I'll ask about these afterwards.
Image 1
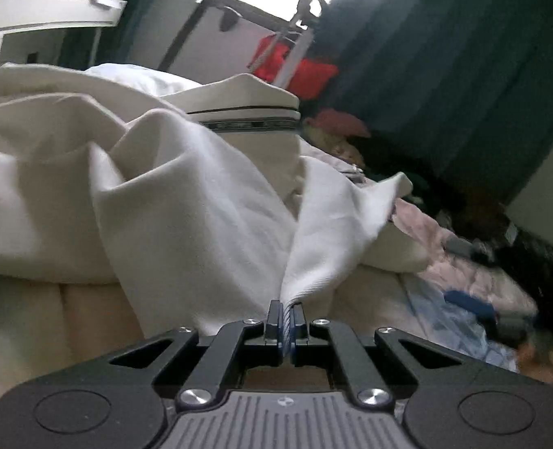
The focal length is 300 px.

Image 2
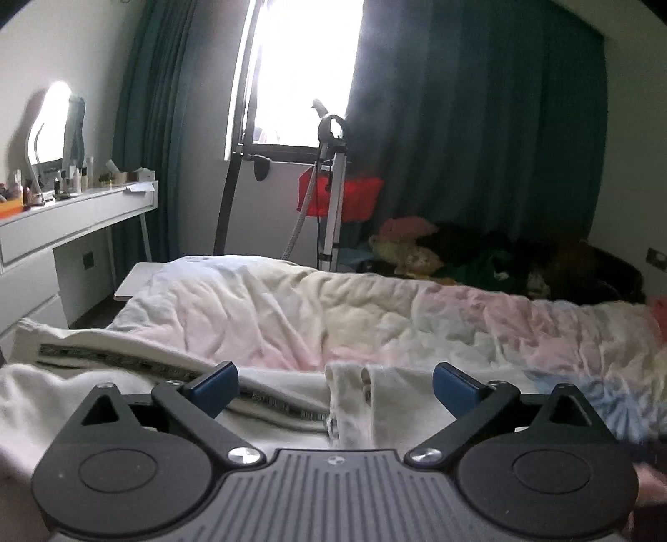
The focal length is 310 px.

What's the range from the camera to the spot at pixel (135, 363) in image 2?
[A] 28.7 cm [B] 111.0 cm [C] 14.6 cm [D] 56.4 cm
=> A
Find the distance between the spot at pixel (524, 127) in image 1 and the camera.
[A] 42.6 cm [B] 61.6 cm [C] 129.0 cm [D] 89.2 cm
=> C
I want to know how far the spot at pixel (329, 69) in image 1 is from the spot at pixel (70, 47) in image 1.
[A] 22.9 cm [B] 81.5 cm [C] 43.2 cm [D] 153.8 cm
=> D
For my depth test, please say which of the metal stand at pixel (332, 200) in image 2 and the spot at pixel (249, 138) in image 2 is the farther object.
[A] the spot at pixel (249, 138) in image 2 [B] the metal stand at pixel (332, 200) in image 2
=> A
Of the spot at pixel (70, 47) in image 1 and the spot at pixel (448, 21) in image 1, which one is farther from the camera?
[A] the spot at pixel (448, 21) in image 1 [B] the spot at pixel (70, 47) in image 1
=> B
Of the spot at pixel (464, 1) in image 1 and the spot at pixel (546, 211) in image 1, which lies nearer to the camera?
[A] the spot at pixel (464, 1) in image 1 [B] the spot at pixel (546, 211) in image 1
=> A
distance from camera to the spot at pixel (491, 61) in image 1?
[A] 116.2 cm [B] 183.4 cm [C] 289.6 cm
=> A
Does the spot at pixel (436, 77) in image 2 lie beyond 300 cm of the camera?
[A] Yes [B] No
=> B
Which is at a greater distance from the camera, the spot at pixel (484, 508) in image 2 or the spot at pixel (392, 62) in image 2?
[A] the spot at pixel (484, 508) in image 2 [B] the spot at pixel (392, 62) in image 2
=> B
